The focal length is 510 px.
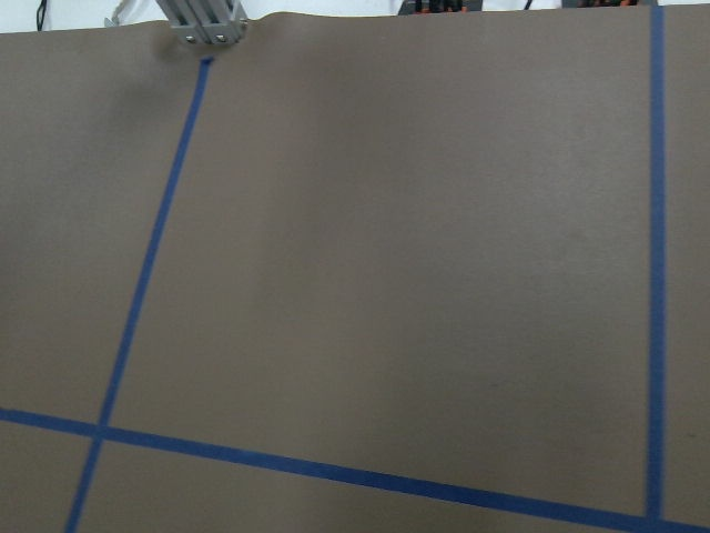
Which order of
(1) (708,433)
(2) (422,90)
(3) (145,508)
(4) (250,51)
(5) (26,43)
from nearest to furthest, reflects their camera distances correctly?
1. (1) (708,433)
2. (3) (145,508)
3. (2) (422,90)
4. (4) (250,51)
5. (5) (26,43)

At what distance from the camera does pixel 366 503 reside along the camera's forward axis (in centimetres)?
34.5

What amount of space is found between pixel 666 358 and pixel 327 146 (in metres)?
0.302

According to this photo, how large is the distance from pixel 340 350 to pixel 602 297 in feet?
0.628

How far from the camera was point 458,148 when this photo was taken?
1.376 ft

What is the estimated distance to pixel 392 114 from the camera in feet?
1.451

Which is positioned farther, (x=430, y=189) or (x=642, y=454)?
(x=430, y=189)

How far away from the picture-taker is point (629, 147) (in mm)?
392

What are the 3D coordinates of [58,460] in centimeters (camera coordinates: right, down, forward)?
(-23.1, 15.2, 39.7)

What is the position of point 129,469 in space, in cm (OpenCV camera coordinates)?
(-17.0, 15.3, 38.4)

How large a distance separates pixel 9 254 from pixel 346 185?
321mm

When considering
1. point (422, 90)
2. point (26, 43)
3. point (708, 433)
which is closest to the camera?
point (708, 433)

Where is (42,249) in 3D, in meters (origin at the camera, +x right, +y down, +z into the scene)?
(-0.286, -0.014, 0.467)

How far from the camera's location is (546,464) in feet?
1.090

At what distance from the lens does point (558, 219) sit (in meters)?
0.384

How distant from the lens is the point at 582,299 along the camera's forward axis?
0.362 metres

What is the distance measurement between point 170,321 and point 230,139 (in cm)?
17.2

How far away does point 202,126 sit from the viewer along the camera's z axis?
1.569 feet

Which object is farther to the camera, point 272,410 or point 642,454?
point 272,410

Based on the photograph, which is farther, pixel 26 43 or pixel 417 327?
pixel 26 43

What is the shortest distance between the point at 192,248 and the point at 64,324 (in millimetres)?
127

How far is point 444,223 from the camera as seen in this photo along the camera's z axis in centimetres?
40.1

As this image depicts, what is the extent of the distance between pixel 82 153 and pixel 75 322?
0.170 meters
